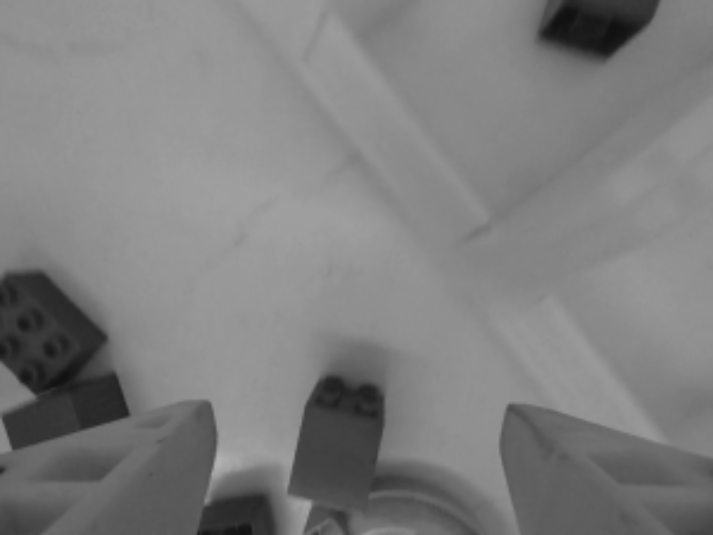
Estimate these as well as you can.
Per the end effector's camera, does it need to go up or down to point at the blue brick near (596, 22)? up
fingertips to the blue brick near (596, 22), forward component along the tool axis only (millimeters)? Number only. 123
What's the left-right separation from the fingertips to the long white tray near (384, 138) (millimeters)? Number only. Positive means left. -9
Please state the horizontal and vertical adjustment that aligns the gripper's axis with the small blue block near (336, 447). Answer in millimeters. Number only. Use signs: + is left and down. (+9, +66)
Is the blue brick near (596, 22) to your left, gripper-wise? no
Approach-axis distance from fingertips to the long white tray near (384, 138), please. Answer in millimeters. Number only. 91
